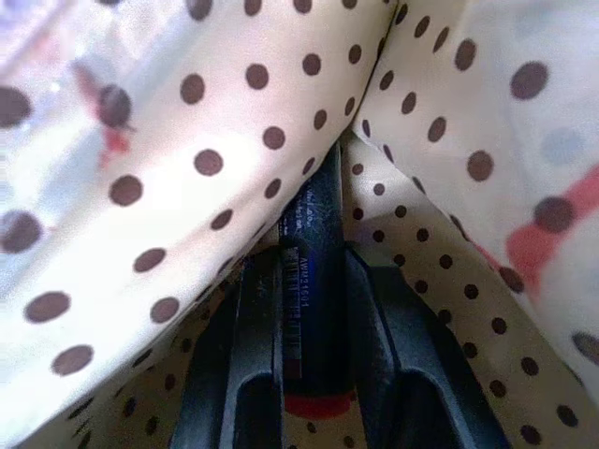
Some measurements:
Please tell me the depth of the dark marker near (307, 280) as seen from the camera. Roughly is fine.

Approximately 9 centimeters.

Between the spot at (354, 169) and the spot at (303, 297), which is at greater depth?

The more distant is the spot at (354, 169).

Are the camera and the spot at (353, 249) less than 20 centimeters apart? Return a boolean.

True

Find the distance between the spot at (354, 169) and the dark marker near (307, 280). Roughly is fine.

It comes to 4 centimeters.

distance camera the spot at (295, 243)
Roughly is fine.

9 centimeters, roughly.

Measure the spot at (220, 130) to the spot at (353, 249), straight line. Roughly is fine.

I'd say 4 centimeters.

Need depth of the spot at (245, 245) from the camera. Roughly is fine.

The depth is 8 centimeters.

